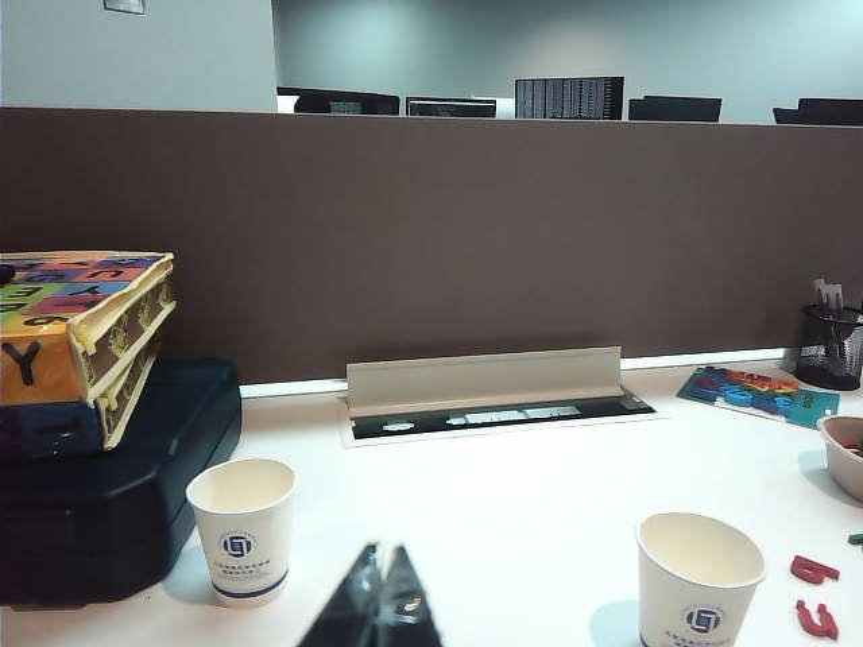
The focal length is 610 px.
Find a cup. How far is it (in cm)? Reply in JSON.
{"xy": [240, 499], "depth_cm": 45.9}
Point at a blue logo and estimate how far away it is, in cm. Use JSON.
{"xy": [703, 620], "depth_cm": 35.5}
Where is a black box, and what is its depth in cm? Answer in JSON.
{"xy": [97, 526], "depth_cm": 42.0}
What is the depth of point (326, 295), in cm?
74.7
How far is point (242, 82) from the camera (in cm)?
224.4
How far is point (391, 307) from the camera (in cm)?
77.0
